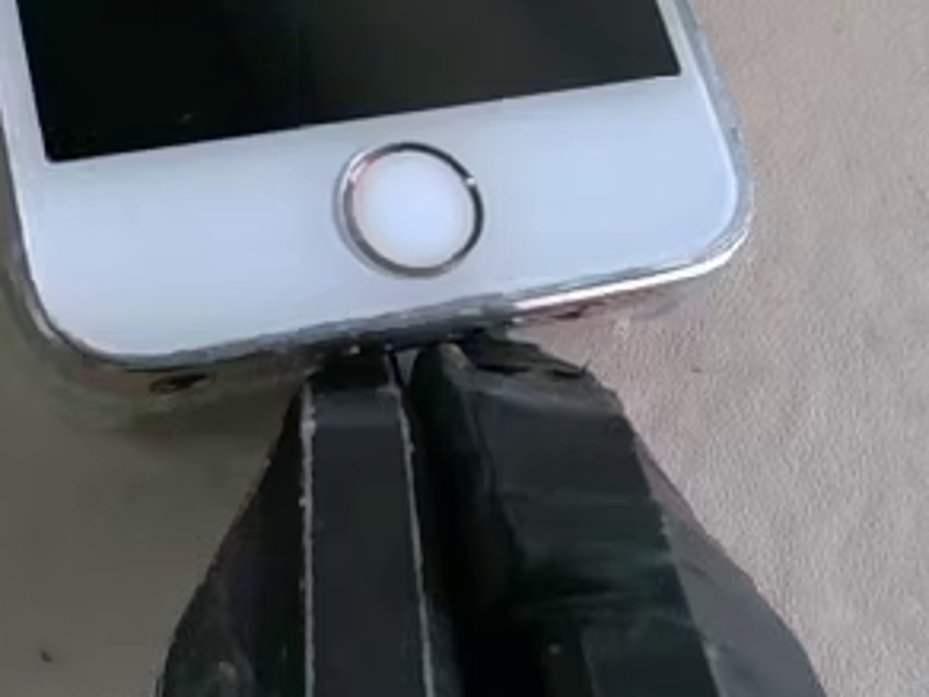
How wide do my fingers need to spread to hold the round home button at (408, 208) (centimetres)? 1.1
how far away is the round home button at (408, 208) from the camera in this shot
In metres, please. 0.095
